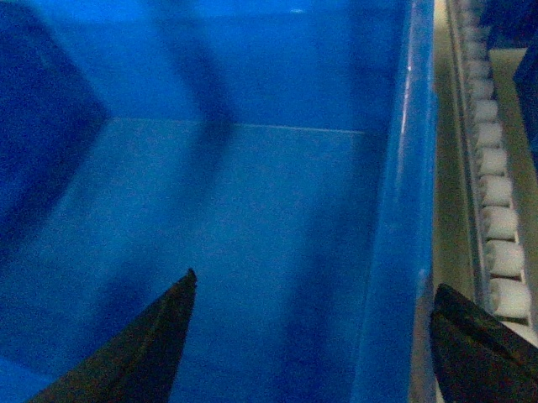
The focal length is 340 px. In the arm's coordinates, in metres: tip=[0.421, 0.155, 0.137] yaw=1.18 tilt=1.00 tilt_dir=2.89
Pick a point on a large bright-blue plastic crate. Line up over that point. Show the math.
Large bright-blue plastic crate: at (252, 210)
Spot straight below the gripper: (336, 339)
Error right in the image: about -0.069 m
Error up in the image: about 0.111 m
Image right, in the arm's axes = (cos(yaw), sin(yaw)) = (cos(1.18), sin(1.18)) = (0.381, 0.925)
Image up, in the arm's axes = (-sin(yaw), cos(yaw)) = (-0.925, 0.381)
Move = error right * image right + error up * image up = -0.069 * (0.381, 0.925) + 0.111 * (-0.925, 0.381) = (-0.129, -0.022) m
New position = tip + move = (0.421, 0.155) + (-0.129, -0.022) = (0.292, 0.133) m
Length of the move = sqrt((-0.129)^2 + (-0.022)^2) = 0.131 m
Lined up before moving (within 0.02 m)? 0.131 >= 0.02, so no
